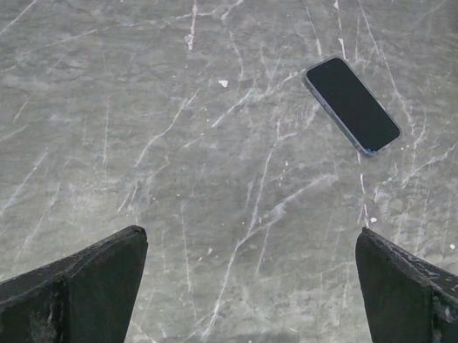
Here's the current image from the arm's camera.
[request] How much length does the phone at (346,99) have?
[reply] My estimate is 146 mm.
